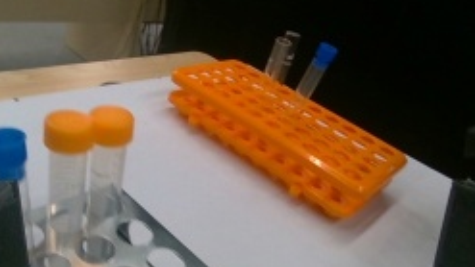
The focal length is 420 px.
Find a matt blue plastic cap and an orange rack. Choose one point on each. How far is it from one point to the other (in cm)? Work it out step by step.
Matt blue plastic cap: pixel (325, 50), depth ≈ 37.3 cm
Orange rack: pixel (331, 162), depth ≈ 38.5 cm
Offset in the image plane ≈ 10.0 cm
Depth offset = 38.5 − 37.3 = 1.2 cm
Distance = √(offset in the image plane² + depth offset²) = √(10.0² + 1.2²) = 10.1 cm
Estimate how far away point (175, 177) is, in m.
0.39
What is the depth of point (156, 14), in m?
1.82
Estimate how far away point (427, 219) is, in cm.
43.4
